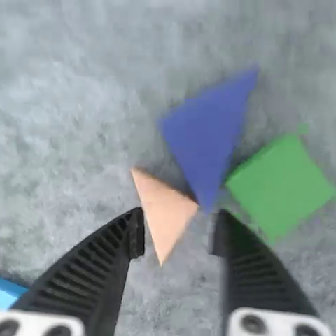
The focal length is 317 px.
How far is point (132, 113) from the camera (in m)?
0.145
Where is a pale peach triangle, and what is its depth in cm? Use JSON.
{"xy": [164, 210], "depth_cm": 14.9}
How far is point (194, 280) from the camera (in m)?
0.160
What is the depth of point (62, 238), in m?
0.159
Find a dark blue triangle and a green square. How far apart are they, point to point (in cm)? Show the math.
Dark blue triangle: at (209, 139), depth ≈ 14.1 cm
Green square: at (280, 186), depth ≈ 13.9 cm
Offset across the image ≈ 3.7 cm
Depth offset = 14.1 − 13.9 = 0.2 cm
Total distance = √(offset across the image² + depth offset²) = √(3.7² + 0.2²) = 3.7 cm
